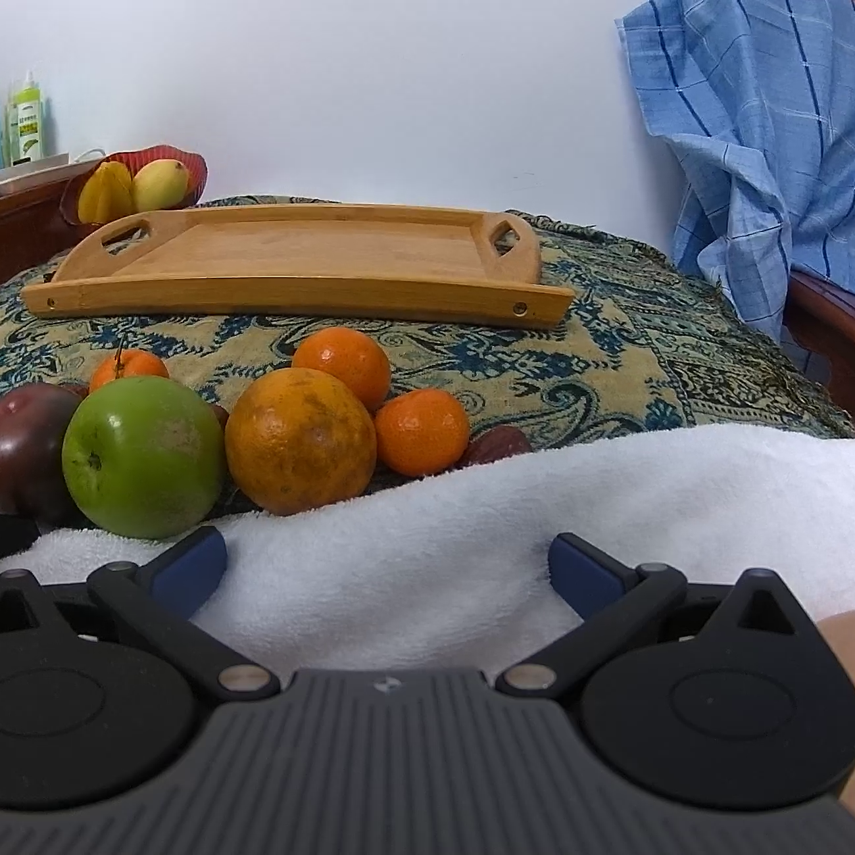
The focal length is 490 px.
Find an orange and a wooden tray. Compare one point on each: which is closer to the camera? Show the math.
Orange: at (298, 435), depth ≈ 14.6 cm
Wooden tray: at (262, 259), depth ≈ 35.6 cm
Depths: 14.6 < 35.6
Closer: orange
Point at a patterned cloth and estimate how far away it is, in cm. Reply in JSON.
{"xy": [649, 348], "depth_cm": 27.3}
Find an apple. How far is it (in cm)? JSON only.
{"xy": [145, 467], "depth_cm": 13.3}
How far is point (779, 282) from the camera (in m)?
0.453
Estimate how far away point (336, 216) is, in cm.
47.6
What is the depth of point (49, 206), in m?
0.534
